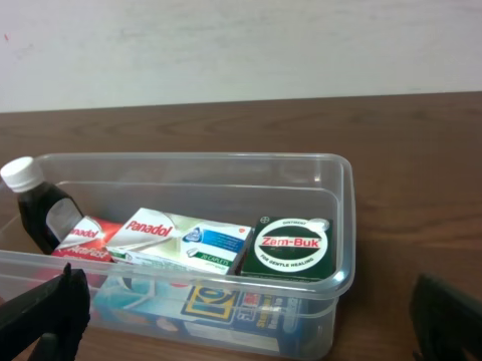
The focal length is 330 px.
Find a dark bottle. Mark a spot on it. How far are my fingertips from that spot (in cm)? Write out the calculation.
Where the fingertips would meet: at (248, 298), depth ~ 9.5 cm
Dark bottle: at (49, 212), depth ~ 31.3 cm
Forward = object depth - fingertip depth = 31.3 - 9.5 = 21.8 cm
Right of the fingertips ~ -19.2 cm
Down from the fingertips ~ -0.3 cm
Distance = sqrt(forward**2 + right**2 + down**2) = sqrt(21.8**2 + (-19.2)**2 + (-0.3)**2) = 29.1 cm
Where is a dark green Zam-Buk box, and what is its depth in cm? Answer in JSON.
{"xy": [290, 255], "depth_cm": 24.1}
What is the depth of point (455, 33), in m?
0.486
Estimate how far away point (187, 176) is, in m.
0.324
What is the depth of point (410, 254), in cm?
29.3
